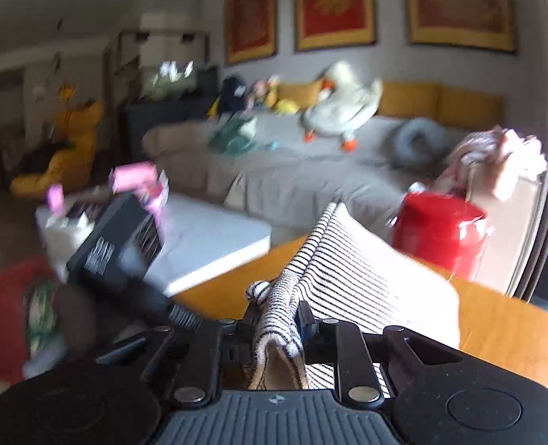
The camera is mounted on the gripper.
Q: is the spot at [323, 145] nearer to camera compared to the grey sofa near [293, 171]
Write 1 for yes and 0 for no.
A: 0
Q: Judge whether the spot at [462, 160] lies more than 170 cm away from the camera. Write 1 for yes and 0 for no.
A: 0
